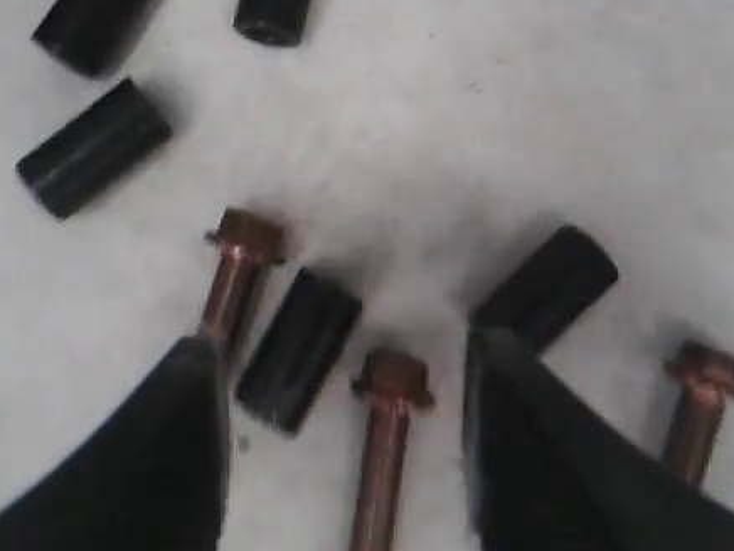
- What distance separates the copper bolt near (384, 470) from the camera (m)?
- about 0.190 metres
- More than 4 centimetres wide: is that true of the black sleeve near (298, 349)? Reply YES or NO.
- NO
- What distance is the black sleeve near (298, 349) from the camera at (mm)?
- about 187 millimetres
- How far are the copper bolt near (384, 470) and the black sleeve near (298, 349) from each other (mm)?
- about 34 millimetres
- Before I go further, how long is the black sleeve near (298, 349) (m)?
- about 0.035 metres
